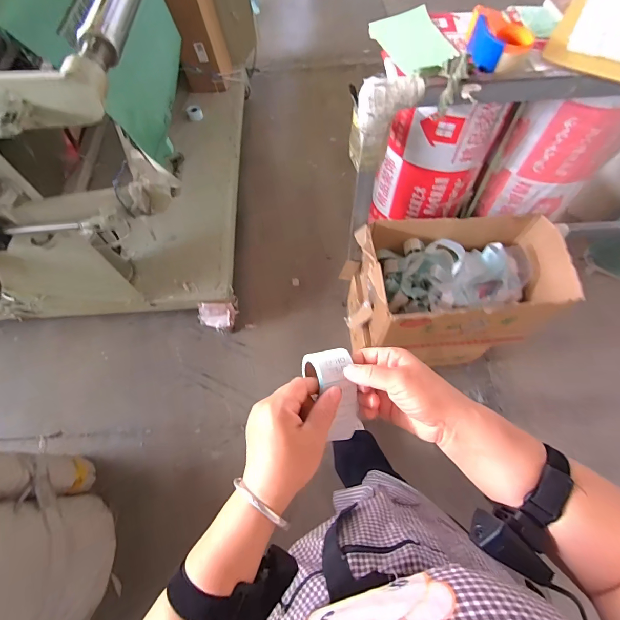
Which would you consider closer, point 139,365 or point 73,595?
point 73,595

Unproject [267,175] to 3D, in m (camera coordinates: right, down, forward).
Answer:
(-0.273, -0.858, 2.162)

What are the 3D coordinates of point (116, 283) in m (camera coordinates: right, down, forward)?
(-0.732, -0.100, 1.282)

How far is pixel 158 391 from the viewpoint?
4.467 feet

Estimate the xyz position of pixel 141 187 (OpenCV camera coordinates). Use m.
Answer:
(-0.429, -0.313, 0.865)

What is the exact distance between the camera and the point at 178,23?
1617 millimetres

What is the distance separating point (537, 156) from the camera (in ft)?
2.94

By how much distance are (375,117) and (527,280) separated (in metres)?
0.73

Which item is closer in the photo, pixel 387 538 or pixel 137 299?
pixel 387 538

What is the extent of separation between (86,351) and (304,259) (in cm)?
105.8

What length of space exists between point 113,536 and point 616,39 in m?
1.94

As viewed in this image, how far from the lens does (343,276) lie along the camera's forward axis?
4.303 ft

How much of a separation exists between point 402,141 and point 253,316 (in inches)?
36.20

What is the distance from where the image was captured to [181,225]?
5.094 ft

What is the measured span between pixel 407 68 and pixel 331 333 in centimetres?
100.1

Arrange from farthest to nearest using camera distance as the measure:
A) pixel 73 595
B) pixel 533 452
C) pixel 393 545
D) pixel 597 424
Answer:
pixel 597 424 > pixel 73 595 > pixel 393 545 > pixel 533 452

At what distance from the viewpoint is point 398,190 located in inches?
41.66

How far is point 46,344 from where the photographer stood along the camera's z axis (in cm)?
154.1

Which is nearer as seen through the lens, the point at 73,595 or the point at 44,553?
the point at 44,553

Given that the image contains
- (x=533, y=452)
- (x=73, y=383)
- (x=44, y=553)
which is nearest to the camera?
(x=533, y=452)

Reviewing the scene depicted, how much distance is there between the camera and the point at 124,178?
2.993 ft

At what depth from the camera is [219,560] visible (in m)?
0.28

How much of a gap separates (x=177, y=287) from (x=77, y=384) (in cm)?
60.1
